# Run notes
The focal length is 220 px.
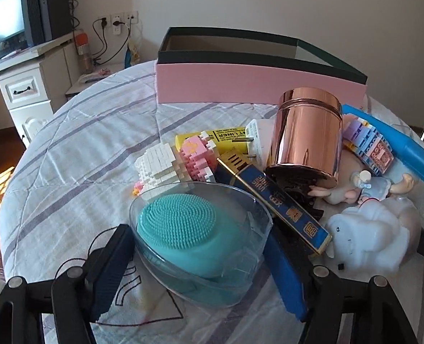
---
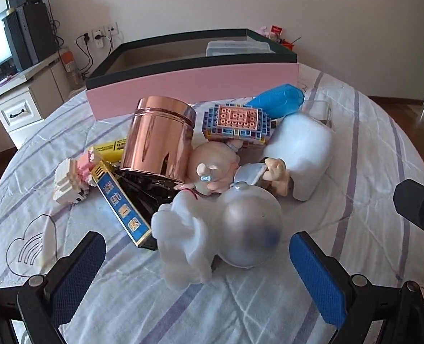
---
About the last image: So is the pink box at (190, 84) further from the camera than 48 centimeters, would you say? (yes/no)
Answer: No.
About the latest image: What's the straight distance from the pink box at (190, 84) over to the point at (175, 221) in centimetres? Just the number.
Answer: 20.8
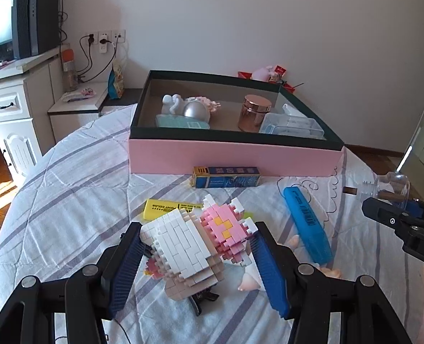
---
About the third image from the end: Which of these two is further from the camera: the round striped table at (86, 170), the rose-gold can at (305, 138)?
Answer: round striped table
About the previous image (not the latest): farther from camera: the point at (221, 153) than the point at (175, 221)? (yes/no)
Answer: Yes.
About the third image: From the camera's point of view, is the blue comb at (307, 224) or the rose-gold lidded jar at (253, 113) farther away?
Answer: rose-gold lidded jar
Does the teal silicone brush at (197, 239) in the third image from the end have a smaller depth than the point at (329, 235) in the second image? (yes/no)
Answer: Yes.
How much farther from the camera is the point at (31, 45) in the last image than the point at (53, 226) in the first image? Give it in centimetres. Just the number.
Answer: 57.4
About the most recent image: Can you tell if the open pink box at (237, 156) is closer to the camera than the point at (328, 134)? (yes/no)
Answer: Yes.
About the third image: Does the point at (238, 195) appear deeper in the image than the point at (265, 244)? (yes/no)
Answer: Yes.
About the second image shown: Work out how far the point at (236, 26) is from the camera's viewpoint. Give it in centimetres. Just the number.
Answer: 122.3
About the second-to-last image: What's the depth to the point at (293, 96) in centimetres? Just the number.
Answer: 14.0
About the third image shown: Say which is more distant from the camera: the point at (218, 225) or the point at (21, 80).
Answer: point at (21, 80)
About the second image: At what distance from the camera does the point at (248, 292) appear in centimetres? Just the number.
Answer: 11.1
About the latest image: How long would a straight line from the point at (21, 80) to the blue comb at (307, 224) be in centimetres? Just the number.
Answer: 108.0
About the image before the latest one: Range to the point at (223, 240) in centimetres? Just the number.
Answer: 10.5
